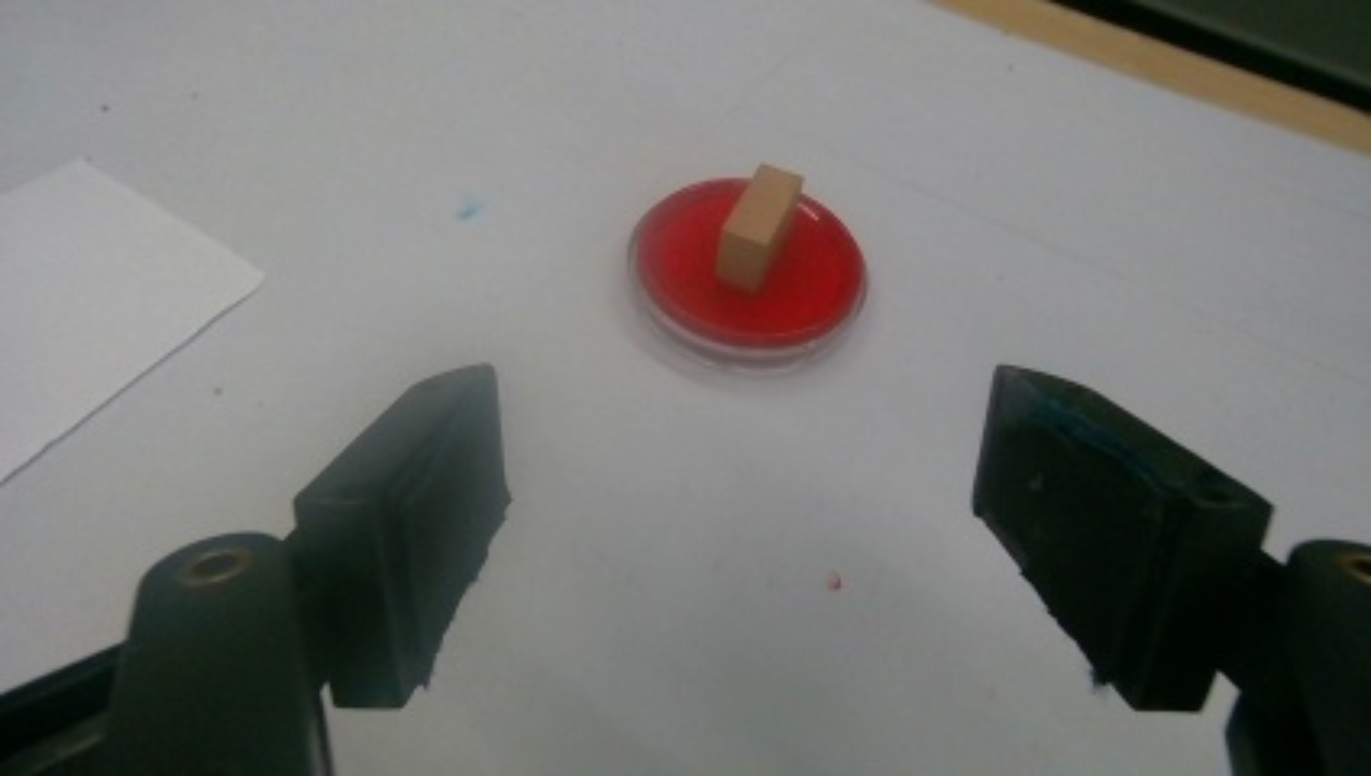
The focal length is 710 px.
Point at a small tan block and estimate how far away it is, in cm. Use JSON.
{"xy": [761, 227], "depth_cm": 20.9}
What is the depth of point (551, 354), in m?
0.22
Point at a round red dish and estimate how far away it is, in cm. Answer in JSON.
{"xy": [670, 276], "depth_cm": 22.7}
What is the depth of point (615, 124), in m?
0.29
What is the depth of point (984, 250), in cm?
26.9
